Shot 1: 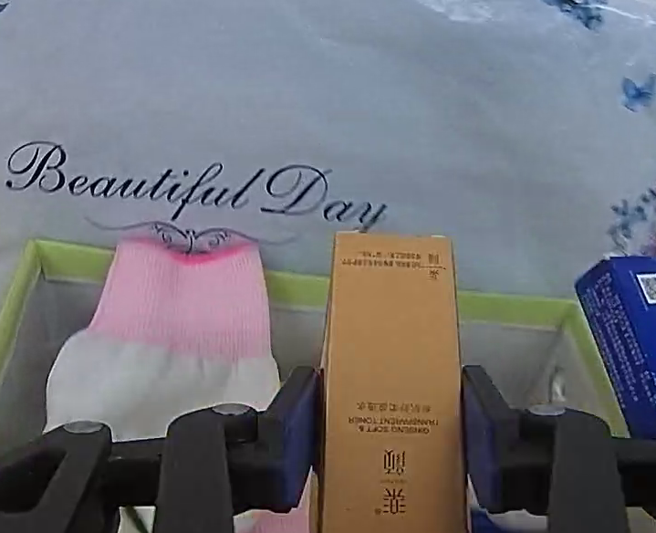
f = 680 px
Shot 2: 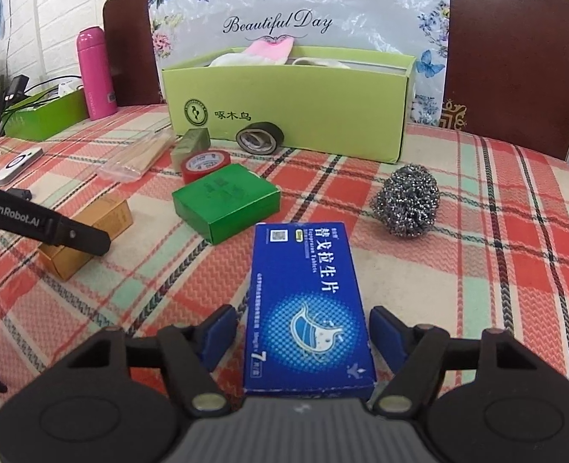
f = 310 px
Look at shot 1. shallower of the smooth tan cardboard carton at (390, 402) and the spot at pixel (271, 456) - the spot at pixel (271, 456)
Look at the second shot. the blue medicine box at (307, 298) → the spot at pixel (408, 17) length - 38.1 cm
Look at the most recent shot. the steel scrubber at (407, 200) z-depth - 19.8 cm
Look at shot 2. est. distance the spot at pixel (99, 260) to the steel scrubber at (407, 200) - 22.5 cm
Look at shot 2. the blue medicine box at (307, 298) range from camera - 13.9 cm
